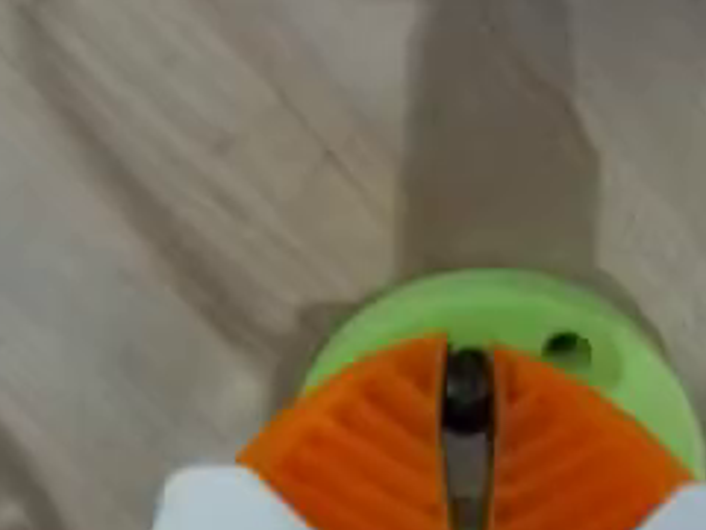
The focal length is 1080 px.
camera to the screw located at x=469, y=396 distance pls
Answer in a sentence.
The distance between the lens and the screw located at x=469, y=396 is 7.4 inches.
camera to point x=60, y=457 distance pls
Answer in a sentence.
The distance between the lens and point x=60, y=457 is 9.7 inches.
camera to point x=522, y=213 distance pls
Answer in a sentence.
The distance between the lens and point x=522, y=213 is 8.6 inches.
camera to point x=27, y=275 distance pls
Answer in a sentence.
The distance between the lens and point x=27, y=275 is 9.2 inches.
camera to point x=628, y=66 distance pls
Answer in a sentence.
The distance between the lens and point x=628, y=66 is 8.2 inches.
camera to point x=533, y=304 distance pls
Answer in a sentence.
The distance between the lens and point x=533, y=304 is 7.9 inches.
